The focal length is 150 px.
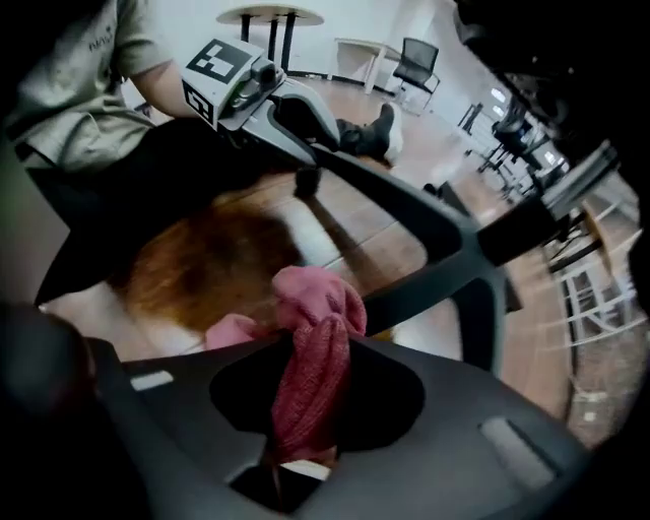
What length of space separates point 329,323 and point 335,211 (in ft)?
0.934

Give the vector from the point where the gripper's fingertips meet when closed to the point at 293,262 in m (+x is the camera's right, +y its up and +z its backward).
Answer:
(-0.042, 0.043, -0.161)

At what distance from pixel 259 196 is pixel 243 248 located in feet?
0.429

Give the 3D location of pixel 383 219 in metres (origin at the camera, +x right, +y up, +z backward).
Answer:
(0.150, 0.089, -0.350)

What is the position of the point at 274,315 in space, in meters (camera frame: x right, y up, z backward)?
(-0.072, -0.092, -0.226)

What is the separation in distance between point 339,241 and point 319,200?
0.368ft

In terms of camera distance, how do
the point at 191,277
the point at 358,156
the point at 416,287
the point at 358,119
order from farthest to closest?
the point at 358,119 > the point at 358,156 > the point at 191,277 > the point at 416,287

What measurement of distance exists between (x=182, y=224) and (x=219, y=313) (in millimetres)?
210

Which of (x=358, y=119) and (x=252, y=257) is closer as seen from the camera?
(x=252, y=257)

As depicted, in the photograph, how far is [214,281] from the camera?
0.229 m

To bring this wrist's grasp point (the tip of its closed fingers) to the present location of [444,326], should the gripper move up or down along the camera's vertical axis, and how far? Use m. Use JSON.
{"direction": "down", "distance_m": 0.093}

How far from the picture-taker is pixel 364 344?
0.073m

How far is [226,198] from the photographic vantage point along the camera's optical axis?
11.85 inches

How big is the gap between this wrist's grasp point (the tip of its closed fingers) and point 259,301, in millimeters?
155

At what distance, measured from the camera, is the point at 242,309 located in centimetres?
22.1

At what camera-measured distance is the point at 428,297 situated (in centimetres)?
12.1

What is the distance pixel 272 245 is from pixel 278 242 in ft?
0.042

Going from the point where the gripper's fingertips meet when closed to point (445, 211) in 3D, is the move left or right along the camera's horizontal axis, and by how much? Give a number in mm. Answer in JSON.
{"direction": "right", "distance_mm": 161}

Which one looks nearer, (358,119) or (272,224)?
(272,224)

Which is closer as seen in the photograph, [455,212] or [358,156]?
[455,212]

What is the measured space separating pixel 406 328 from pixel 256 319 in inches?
10.21

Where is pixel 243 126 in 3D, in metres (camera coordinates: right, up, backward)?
(-0.086, 0.144, -0.129)

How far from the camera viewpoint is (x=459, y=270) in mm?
123

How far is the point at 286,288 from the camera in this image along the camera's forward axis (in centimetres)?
10.7

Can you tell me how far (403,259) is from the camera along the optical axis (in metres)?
0.310

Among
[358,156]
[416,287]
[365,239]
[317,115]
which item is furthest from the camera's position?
[358,156]

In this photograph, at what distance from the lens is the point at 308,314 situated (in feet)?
0.307
